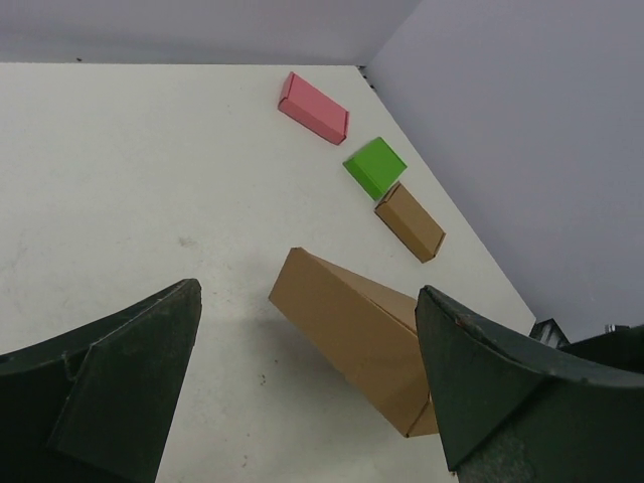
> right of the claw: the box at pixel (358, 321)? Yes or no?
yes
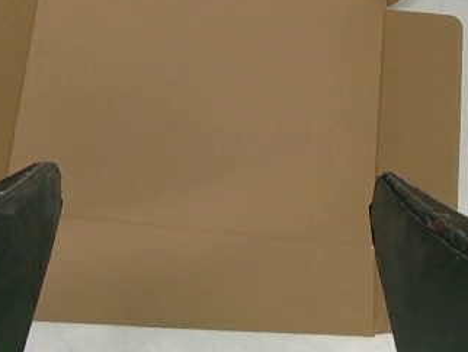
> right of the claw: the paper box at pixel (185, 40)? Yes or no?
no
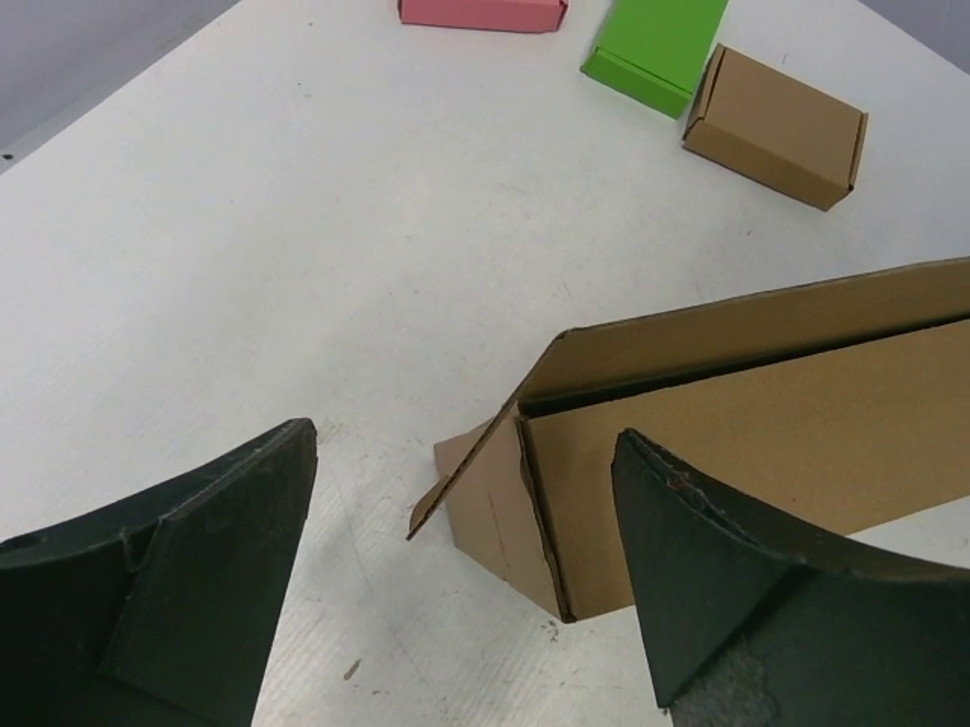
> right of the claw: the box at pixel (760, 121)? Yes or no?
yes
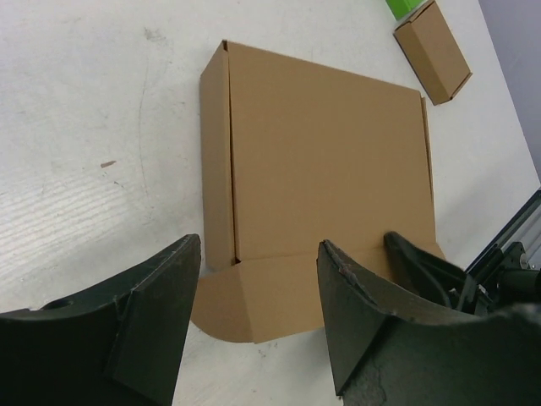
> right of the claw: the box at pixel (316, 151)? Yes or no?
yes
